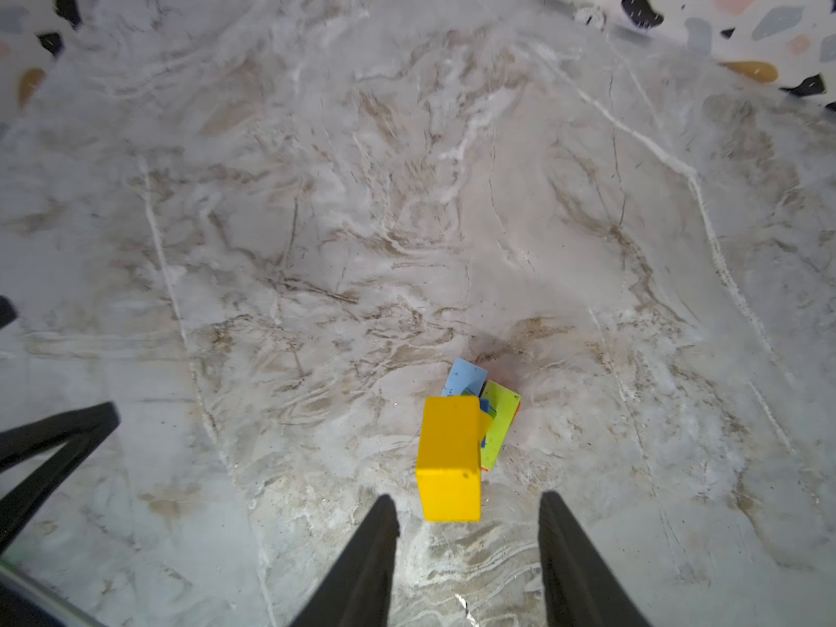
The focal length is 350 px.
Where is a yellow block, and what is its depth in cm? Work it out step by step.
Pixel: (453, 429)
Opposite edges: (418, 454), (479, 461)
Apparent size = √((479 − 418)² + (461 − 454)²) = 61 px
Actual size ≈ 2.9 cm
Depth = focal length × actual size / apparent size = 350 × 2.9 / 61 = 16.6 cm
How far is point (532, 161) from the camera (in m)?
0.368
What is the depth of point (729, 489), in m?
0.314
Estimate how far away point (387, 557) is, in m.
0.085
